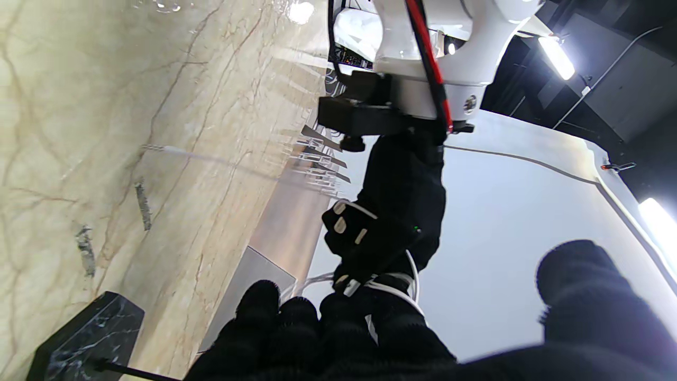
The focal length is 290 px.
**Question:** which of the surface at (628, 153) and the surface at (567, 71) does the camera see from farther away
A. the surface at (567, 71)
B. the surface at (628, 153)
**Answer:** A

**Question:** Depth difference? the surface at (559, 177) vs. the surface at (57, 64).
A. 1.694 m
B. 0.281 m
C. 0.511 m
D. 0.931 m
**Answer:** D

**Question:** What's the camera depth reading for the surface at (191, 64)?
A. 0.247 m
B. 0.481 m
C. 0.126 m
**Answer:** A

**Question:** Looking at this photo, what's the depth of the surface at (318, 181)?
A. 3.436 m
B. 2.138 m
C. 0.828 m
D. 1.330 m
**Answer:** C

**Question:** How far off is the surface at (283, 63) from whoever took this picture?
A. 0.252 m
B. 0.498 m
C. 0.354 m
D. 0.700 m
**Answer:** B

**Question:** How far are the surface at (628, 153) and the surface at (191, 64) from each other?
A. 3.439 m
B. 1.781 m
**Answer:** A

